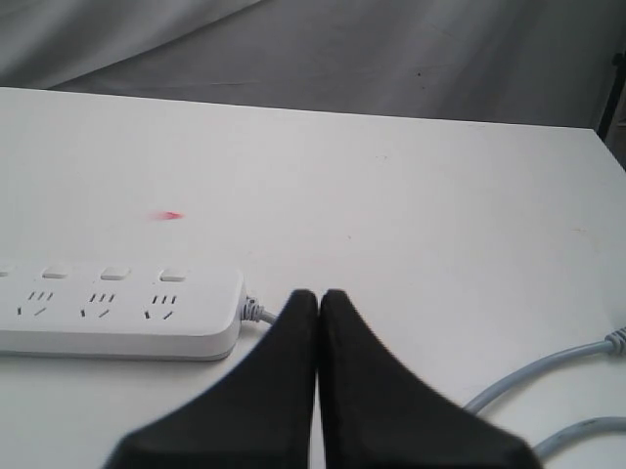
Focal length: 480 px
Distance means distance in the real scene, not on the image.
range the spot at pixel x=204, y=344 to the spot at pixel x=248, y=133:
36.1 cm
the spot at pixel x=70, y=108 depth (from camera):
67.3 cm
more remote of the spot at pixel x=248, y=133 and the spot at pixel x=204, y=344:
the spot at pixel x=248, y=133
